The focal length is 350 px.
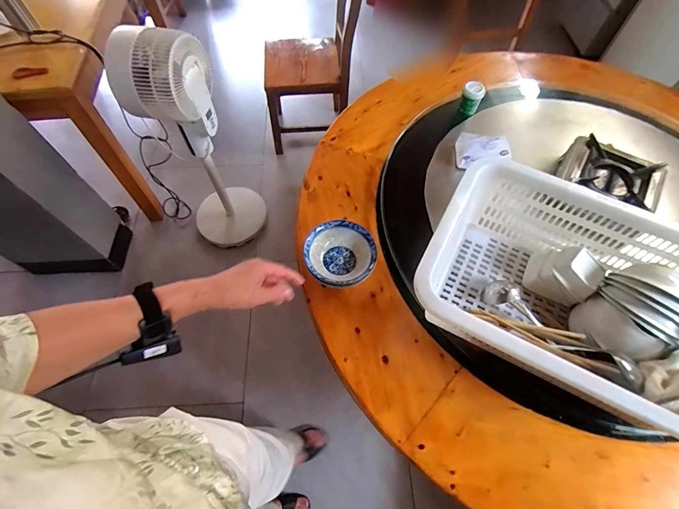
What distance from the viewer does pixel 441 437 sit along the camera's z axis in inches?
25.51

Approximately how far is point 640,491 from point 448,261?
515 mm

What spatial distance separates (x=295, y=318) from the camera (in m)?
1.60

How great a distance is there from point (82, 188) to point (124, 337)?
1.23m

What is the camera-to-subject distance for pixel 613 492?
616 mm

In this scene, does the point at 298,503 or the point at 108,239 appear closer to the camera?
the point at 298,503

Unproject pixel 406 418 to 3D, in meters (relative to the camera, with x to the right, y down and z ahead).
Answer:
(0.125, 0.307, 0.662)

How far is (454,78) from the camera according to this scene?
115.2 centimetres

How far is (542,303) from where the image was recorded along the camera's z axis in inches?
28.87

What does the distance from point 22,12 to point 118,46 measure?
20.29 inches

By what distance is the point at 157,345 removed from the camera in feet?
1.47

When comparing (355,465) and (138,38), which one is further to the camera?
(355,465)

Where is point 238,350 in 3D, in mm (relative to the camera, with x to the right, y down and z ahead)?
(-453, 431, 1587)

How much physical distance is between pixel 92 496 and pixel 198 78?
118.8 cm

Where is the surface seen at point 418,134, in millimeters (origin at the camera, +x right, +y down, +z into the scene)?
(228, -346, 1023)

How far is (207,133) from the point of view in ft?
4.07

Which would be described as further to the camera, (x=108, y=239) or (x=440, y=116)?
(x=108, y=239)

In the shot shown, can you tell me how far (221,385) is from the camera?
1.54 meters

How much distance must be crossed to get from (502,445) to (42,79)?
1617 mm

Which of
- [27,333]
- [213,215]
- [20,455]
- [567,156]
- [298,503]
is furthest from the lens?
[213,215]

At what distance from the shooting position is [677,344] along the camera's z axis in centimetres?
59.9

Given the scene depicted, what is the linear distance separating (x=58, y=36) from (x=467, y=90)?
132.4 cm

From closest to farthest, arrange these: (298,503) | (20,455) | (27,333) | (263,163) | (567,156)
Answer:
(20,455)
(27,333)
(567,156)
(298,503)
(263,163)
